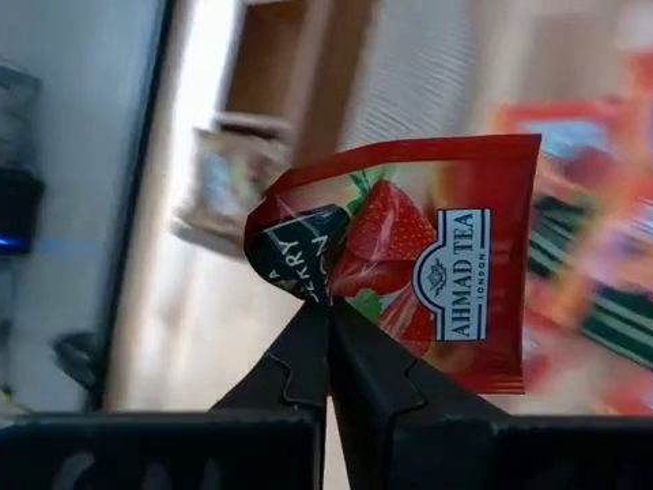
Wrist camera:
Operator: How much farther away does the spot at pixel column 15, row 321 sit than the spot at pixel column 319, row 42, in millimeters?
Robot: 2335 mm
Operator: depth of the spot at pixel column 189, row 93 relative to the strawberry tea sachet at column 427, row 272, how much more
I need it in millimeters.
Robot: 288 mm
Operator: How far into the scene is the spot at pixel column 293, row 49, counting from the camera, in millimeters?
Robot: 283 mm
